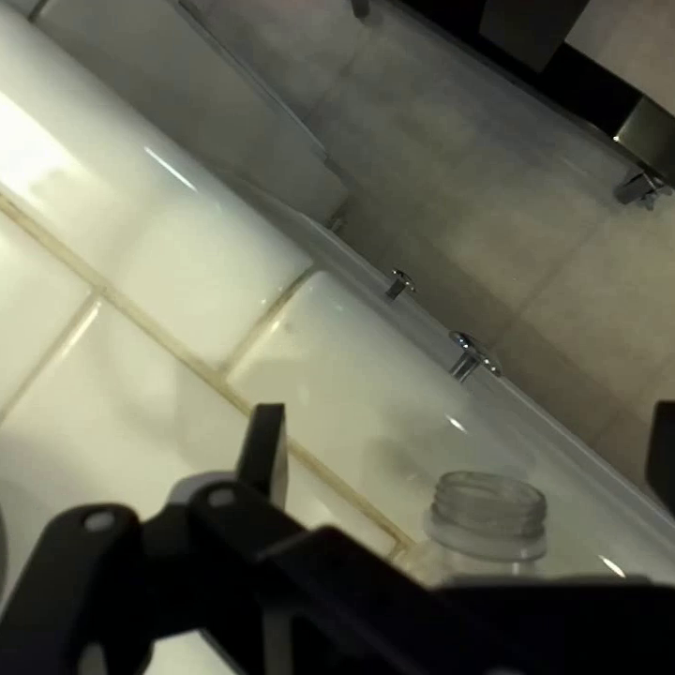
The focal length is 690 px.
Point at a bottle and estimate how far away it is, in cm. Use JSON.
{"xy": [483, 521], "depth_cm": 15.2}
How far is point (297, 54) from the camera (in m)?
1.11
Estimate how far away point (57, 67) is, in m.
0.19
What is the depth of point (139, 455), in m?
0.20
